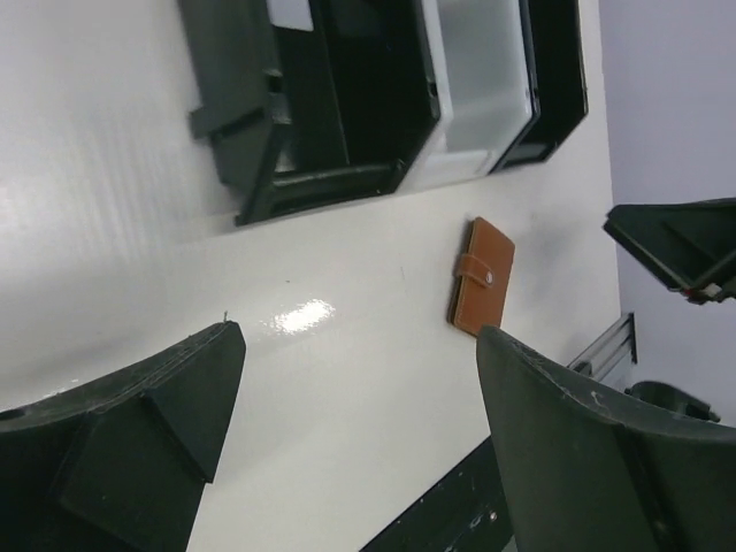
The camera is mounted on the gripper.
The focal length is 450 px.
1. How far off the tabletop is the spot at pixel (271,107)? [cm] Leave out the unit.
8.0
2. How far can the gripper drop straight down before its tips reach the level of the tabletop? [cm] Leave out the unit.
13.3
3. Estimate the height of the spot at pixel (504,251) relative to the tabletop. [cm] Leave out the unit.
1.5
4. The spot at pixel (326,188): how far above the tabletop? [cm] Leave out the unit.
4.0
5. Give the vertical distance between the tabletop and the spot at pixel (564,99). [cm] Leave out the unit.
6.0
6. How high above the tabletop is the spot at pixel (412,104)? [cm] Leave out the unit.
6.7
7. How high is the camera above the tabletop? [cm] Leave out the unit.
24.4
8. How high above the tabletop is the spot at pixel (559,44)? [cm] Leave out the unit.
6.0
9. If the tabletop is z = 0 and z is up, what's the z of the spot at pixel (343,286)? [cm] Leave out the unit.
0.0
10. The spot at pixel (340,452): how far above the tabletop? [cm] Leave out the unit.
0.0
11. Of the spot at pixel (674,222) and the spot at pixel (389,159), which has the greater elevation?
spot at pixel (674,222)
